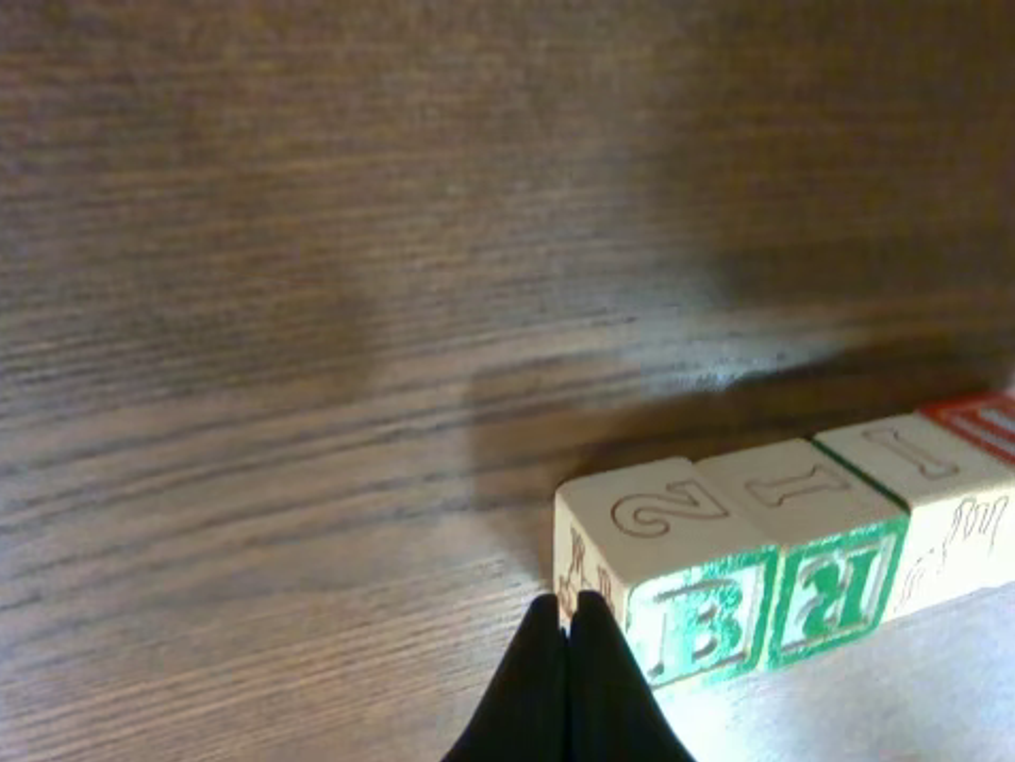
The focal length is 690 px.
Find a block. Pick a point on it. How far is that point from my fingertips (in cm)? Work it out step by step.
Where the fingertips would meet: at (567, 628), depth ≈ 9.5 cm
Block: at (835, 524), depth ≈ 12.3 cm
Ahead = object depth - fingertip depth = 12.3 - 9.5 = 2.8 cm
Right of the fingertips ≈ 4.8 cm
Down from the fingertips ≈ -0.9 cm
Total distance = sqrt(ahead^2 + right^2 + down^2) = sqrt(2.8^2 + 4.8^2 + (-0.9)^2) = 5.6 cm
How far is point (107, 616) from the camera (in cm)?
10.9
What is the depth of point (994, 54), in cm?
13.5
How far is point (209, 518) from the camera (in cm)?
11.0
